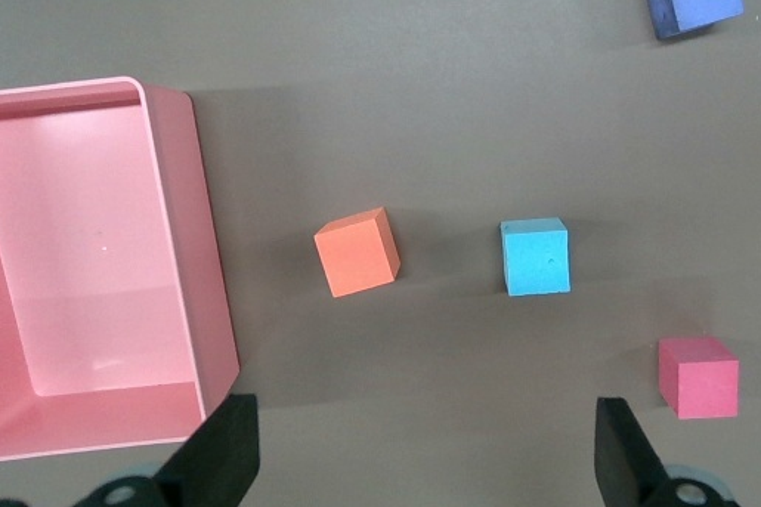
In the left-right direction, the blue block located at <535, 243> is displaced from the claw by 7 cm to the right.
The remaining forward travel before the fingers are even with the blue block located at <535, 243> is 36 cm.
